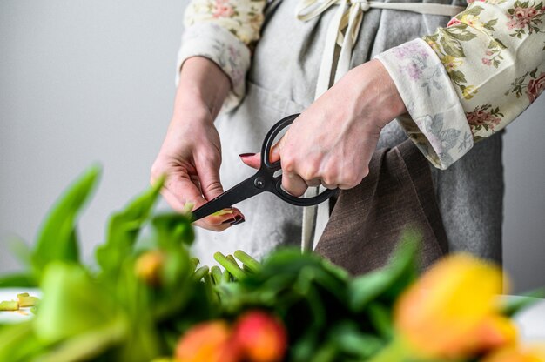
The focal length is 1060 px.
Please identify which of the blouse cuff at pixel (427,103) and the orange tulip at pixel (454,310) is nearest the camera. Going with the orange tulip.
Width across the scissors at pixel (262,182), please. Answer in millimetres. That'd be about 65 millimetres.
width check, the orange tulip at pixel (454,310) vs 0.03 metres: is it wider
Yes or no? yes
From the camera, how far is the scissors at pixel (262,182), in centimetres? Approximately 101.3 centimetres.
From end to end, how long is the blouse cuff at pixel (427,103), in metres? Roughly 0.119 metres.
